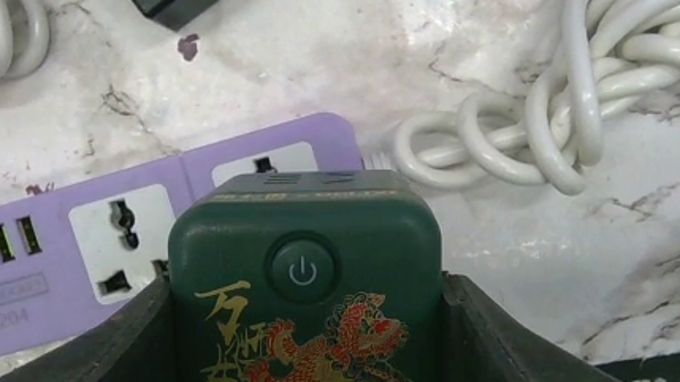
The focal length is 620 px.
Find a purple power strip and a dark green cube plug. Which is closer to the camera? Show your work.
Purple power strip: at (13, 263), depth: about 20.6 cm
Dark green cube plug: at (306, 343), depth: about 12.5 cm
Compare the depths: 12.5 < 20.6
Answer: dark green cube plug
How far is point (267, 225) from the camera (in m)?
0.122
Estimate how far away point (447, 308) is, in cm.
12.7
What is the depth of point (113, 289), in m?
0.207
